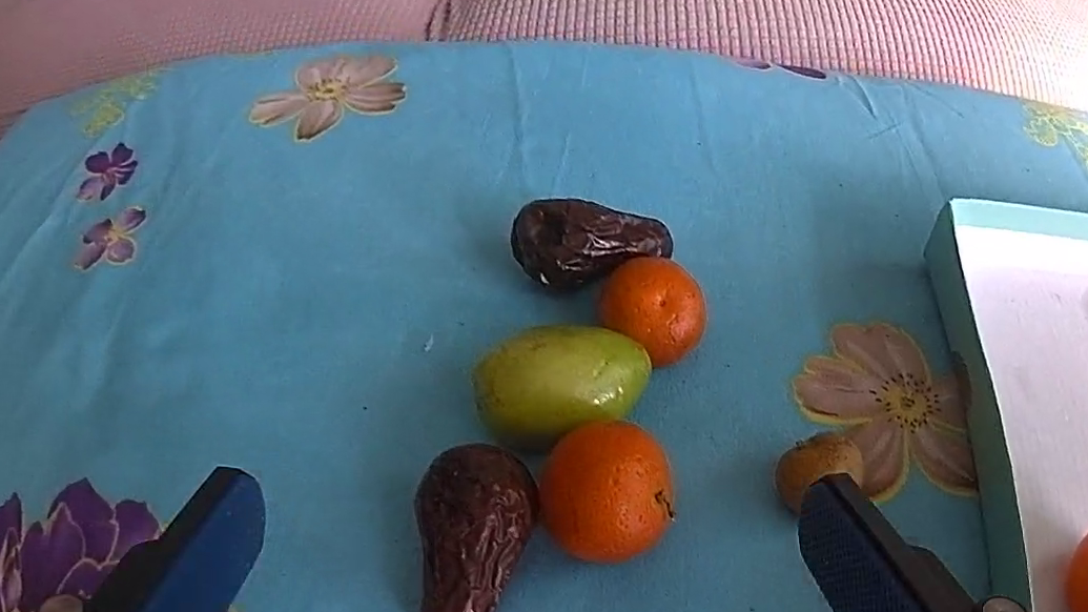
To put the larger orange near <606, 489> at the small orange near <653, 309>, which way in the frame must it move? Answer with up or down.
up

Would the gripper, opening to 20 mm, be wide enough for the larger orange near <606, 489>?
no

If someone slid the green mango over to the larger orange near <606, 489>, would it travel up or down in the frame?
down

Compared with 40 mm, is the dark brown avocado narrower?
yes

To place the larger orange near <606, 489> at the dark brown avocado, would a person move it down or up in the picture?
up

